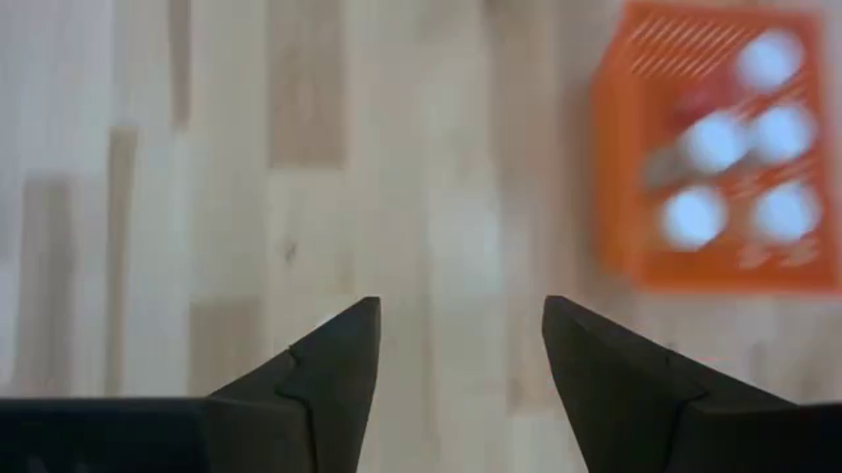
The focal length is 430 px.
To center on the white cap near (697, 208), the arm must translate right.
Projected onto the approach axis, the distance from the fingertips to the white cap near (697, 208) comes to 9.8 centimeters.
